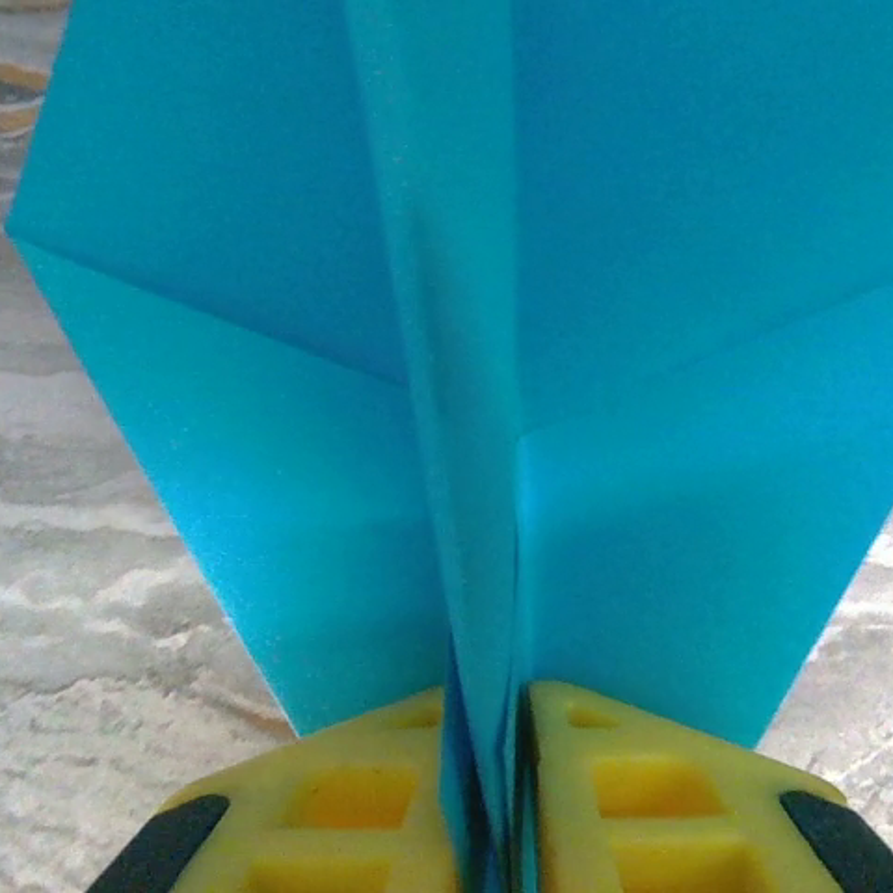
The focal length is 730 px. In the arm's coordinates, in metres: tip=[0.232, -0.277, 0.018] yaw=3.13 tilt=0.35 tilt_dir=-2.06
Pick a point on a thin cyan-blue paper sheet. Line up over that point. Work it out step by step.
Thin cyan-blue paper sheet: at (542, 335)
Spot straight below the gripper: (496, 708)
Error right in the picture ≈ 0.001 m
Error up in the picture ≈ 0.048 m
Picture right, in the arm's axes = (cos(yaw), sin(yaw)) = (cos(3.13), sin(3.13)) = (-1.000, 0.012)
Picture up, in the arm's axes = (-sin(yaw), cos(yaw)) = (-0.012, -1.000)
Move = error right × picture right + error up × picture up = 0.001 × (-1.000, 0.012) + 0.048 × (-0.012, -1.000) = (-0.002, -0.048) m
Target = tip + move = (0.232, -0.277) + (-0.002, -0.048) = (0.230, -0.325) m
Length of the move = √((-0.002)² + (-0.048)²) = 0.048 m
Lined up already (within 0.02 m)? 0.048 ≥ 0.02, so no
